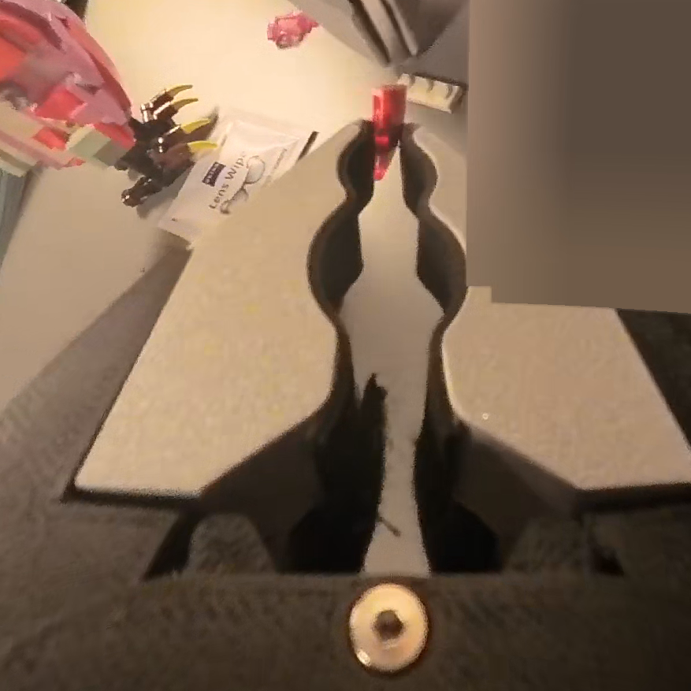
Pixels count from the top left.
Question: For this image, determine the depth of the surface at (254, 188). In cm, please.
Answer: 21.9 centimeters, roughly.

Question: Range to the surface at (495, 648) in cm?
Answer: Depth: 5.5 centimeters.

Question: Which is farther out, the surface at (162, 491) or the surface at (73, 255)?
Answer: The surface at (73, 255), by depth.

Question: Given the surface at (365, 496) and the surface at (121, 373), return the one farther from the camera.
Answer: The surface at (365, 496) is further.

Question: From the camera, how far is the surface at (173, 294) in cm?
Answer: Roughly 9.0 centimeters from the viewpoint.

